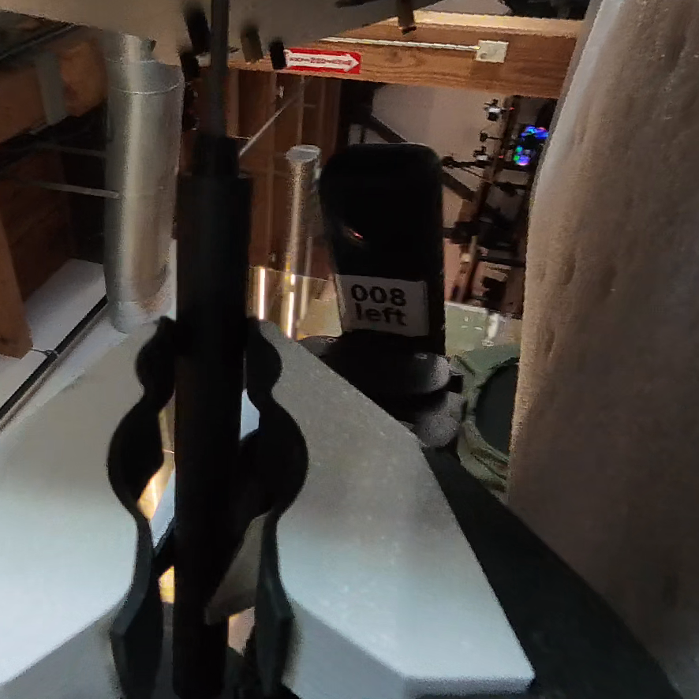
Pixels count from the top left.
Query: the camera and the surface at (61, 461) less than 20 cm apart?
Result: yes
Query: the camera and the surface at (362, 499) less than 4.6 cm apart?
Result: no
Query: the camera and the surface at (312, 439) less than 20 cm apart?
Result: yes
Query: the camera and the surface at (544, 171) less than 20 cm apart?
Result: no
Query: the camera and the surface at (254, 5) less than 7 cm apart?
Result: no
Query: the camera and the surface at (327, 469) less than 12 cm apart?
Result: yes
